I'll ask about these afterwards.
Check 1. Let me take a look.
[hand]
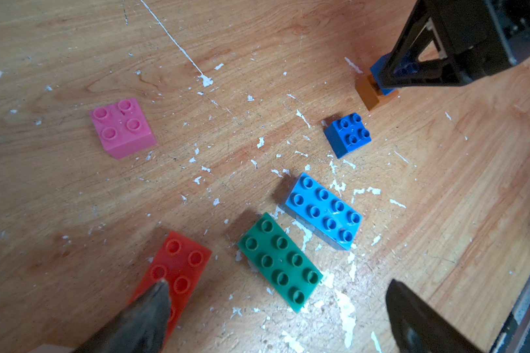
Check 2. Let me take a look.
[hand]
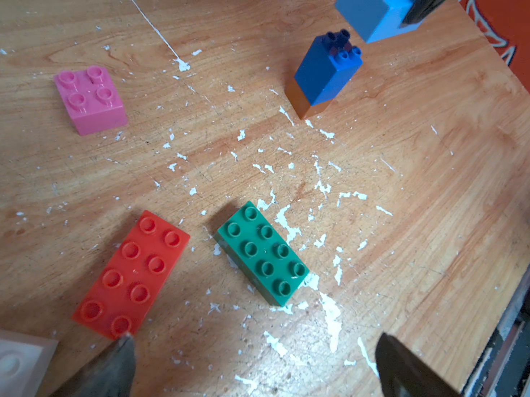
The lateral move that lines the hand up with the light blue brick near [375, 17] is 6.9 centimeters right.
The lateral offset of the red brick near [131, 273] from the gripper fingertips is 6.8 centimeters left.
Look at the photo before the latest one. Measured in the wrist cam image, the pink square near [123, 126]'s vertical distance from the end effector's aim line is 4.1 centimeters up.
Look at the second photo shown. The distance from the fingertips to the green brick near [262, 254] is 7.2 centimeters.
